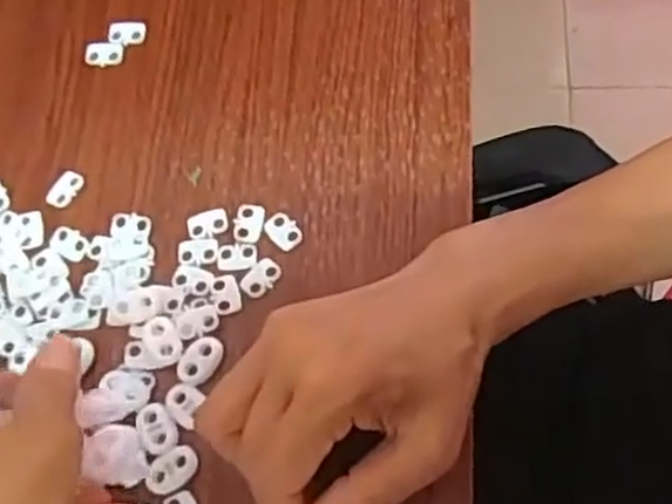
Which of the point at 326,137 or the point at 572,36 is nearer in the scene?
the point at 326,137

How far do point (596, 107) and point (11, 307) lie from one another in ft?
2.464

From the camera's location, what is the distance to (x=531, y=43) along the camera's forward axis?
3.281ft

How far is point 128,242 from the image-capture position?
0.406 meters

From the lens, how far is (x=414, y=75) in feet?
1.376

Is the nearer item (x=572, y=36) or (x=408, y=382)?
(x=408, y=382)

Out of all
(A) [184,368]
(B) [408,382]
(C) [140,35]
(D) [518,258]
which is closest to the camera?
(B) [408,382]

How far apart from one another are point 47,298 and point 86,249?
28 millimetres

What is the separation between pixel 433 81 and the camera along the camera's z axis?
41.5 centimetres

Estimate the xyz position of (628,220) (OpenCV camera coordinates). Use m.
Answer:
(0.131, -0.014, 0.352)

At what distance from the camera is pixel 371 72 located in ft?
1.386

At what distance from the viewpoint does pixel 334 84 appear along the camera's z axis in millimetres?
423

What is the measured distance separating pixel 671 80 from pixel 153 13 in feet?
2.376

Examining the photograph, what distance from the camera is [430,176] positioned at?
15.58 inches

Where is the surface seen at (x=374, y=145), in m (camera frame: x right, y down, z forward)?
(0.020, -0.053, 0.405)

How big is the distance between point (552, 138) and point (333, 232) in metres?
0.598

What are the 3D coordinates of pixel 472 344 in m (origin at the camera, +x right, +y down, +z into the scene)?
(0.055, 0.037, 0.325)

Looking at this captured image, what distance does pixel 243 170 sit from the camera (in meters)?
0.412

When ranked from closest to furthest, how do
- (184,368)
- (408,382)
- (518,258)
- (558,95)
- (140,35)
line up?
(408,382) < (518,258) < (184,368) < (140,35) < (558,95)

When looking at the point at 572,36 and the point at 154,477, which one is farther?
the point at 572,36

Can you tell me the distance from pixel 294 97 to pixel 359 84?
3.3cm

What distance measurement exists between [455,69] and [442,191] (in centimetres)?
6.9

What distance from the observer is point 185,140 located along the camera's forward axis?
425 millimetres
